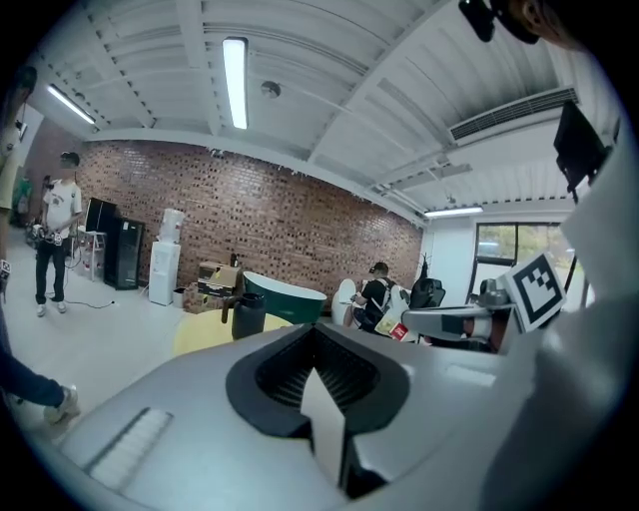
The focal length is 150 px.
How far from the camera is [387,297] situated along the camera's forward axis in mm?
1474

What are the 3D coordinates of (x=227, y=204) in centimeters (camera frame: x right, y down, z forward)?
(-138.2, -77.4, 202.0)

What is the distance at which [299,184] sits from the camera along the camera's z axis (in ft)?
7.802

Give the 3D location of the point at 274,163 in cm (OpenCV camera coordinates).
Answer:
(-72.5, -150.5, 219.1)

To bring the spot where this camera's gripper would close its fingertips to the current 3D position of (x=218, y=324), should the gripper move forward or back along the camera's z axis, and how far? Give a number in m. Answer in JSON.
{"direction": "forward", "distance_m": 0.489}

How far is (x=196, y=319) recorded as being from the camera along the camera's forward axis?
568 millimetres

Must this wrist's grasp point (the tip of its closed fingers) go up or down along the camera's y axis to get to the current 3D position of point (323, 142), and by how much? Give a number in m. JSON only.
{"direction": "up", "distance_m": 1.692}

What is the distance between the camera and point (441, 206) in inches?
115.06

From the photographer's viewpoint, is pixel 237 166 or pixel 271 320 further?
pixel 237 166

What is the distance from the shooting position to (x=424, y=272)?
2994 millimetres

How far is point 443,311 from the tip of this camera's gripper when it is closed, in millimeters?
131

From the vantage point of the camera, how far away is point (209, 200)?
1916mm

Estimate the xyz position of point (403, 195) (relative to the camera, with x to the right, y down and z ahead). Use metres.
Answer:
(1.663, -1.172, 2.599)

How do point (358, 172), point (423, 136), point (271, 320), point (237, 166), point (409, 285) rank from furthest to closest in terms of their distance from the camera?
1. point (409, 285)
2. point (358, 172)
3. point (237, 166)
4. point (423, 136)
5. point (271, 320)

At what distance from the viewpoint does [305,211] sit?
8.034 ft

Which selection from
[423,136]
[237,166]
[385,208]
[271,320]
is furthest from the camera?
[385,208]

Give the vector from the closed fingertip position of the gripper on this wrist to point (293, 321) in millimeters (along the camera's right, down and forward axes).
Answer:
(-354, 860, 1830)

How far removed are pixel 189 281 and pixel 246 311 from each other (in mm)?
2192

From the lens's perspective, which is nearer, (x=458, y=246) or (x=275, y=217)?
(x=275, y=217)

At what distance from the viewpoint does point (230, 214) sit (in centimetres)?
204.9

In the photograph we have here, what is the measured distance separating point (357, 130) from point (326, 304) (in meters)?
2.864

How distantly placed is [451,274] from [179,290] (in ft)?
16.922

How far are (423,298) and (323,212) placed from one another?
1984mm

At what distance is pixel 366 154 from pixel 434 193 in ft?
5.648

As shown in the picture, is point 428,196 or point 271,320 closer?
point 271,320

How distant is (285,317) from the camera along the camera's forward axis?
6.125 ft

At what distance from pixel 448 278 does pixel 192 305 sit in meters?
4.863
